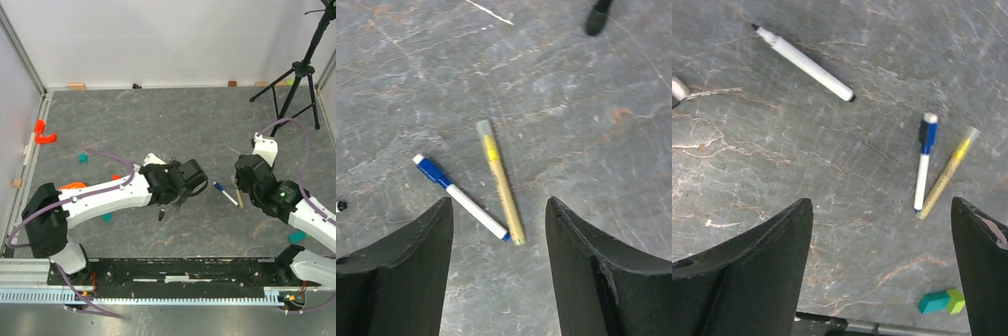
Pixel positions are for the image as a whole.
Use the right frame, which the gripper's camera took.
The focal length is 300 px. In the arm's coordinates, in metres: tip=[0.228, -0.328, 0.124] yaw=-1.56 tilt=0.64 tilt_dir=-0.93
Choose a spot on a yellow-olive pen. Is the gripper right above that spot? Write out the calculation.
Yellow-olive pen: pixel (947, 171)
Spot straight below the gripper: (802, 129)
Offset right in the image ≈ 0.150 m
Offset up in the image ≈ -0.080 m
Image right, in the arm's axes = (cos(yaw), sin(yaw)) = (cos(-1.56), sin(-1.56)) = (0.011, -1.000)
Image up, in the arm's axes = (-sin(yaw), cos(yaw)) = (1.000, 0.011)
Move = offset right × image right + offset up × image up = 0.150 × (0.011, -1.000) + (-0.080) × (1.000, 0.011) = (-0.078, -0.151) m
New position = tip + move = (0.228, -0.328) + (-0.078, -0.151) = (0.150, -0.479) m
Length of the move = √((-0.078)² + (-0.151)²) = 0.170 m
Lined up (within 0.02 m)? 0.170 ≥ 0.02, so no
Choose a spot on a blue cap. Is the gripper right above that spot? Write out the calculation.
Blue cap: pixel (928, 137)
Spot straight below the gripper: (802, 129)
Offset right in the image ≈ 0.117 m
Offset up in the image ≈ -0.030 m
Image right, in the arm's axes = (cos(yaw), sin(yaw)) = (cos(-1.56), sin(-1.56)) = (0.011, -1.000)
Image up, in the arm's axes = (-sin(yaw), cos(yaw)) = (1.000, 0.011)
Move = offset right × image right + offset up × image up = 0.117 × (0.011, -1.000) + (-0.030) × (1.000, 0.011) = (-0.029, -0.117) m
New position = tip + move = (0.228, -0.328) + (-0.029, -0.117) = (0.199, -0.445) m
Length of the move = √((-0.029)² + (-0.117)²) = 0.121 m
Lined up (within 0.02 m)? 0.121 ≥ 0.02, so no
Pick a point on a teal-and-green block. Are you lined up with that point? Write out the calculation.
Teal-and-green block: pixel (940, 300)
Spot straight below the gripper: (802, 129)
Offset right in the image ≈ 0.164 m
Offset up in the image ≈ -0.310 m
Image right, in the arm's axes = (cos(yaw), sin(yaw)) = (cos(-1.56), sin(-1.56)) = (0.011, -1.000)
Image up, in the arm's axes = (-sin(yaw), cos(yaw)) = (1.000, 0.011)
Move = offset right × image right + offset up × image up = 0.164 × (0.011, -1.000) + (-0.310) × (1.000, 0.011) = (-0.308, -0.167) m
New position = tip + move = (0.228, -0.328) + (-0.308, -0.167) = (-0.080, -0.495) m
Length of the move = √((-0.308)² + (-0.167)²) = 0.350 m
Lined up (within 0.02 m)? 0.350 ≥ 0.02, so no
